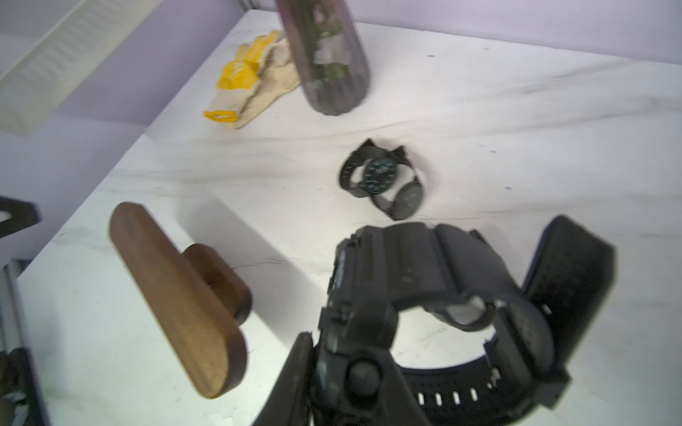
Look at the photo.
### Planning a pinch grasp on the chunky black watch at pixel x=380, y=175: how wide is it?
~2.7 in.

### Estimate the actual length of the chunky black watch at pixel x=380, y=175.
~3.8 in.

